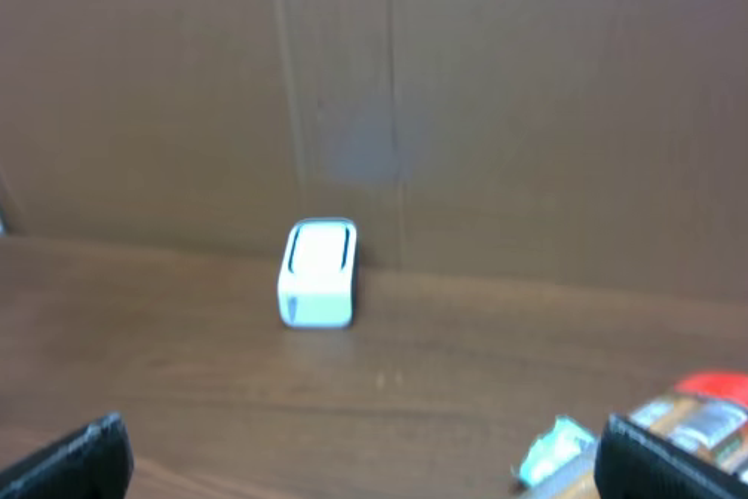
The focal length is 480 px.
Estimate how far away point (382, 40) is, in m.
0.566
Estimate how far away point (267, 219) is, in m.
0.747
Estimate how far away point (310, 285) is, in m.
0.574
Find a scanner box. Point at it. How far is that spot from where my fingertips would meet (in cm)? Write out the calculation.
Where the fingertips would meet: at (359, 442), depth ≈ 9.5 cm
Scanner box: at (321, 274), depth ≈ 58.3 cm
Forward = object depth - fingertip depth = 58.3 - 9.5 = 48.8 cm
Right of the fingertips ≈ -4.7 cm
Down from the fingertips ≈ -2.4 cm
Total distance = √(forward² + right² + down²) = √(48.8² + (-4.7)² + (-2.4)²) = 49.1 cm
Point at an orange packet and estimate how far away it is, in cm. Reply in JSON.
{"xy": [699, 428], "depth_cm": 33.3}
